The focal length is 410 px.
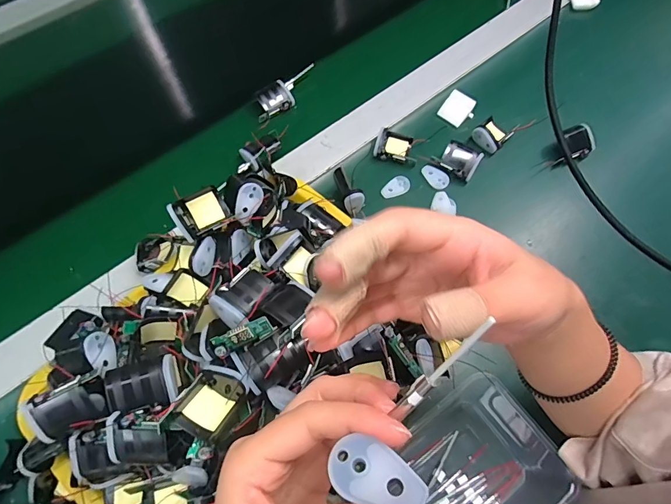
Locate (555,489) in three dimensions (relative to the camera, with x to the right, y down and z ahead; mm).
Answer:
(187, 202, 328)

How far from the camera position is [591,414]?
28.7 centimetres

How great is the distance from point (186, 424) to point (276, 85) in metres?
0.411

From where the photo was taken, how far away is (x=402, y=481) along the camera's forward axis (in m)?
0.136

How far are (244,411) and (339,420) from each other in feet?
0.548

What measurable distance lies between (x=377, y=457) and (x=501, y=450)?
0.268 m

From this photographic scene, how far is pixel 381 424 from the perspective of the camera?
0.144 metres

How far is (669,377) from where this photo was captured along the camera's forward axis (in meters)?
0.250

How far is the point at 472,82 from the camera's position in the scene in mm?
515

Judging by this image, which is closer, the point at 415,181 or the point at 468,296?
the point at 468,296

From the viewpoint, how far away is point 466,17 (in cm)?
66.0

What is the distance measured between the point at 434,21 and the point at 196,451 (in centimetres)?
69.1

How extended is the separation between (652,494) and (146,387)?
1.076 feet

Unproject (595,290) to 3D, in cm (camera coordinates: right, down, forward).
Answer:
(27.7, 4.1, 41.7)

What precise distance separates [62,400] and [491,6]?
2.426 feet

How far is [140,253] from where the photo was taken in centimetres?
42.2

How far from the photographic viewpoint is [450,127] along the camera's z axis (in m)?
0.513

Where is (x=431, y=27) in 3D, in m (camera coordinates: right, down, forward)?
(0.157, -0.363, 0.670)

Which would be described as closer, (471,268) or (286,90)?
(471,268)

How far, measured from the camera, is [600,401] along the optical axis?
0.283m

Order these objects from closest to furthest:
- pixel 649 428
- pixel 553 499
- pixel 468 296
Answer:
pixel 468 296, pixel 649 428, pixel 553 499

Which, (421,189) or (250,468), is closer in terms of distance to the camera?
(250,468)

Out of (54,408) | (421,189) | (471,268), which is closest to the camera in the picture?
(471,268)
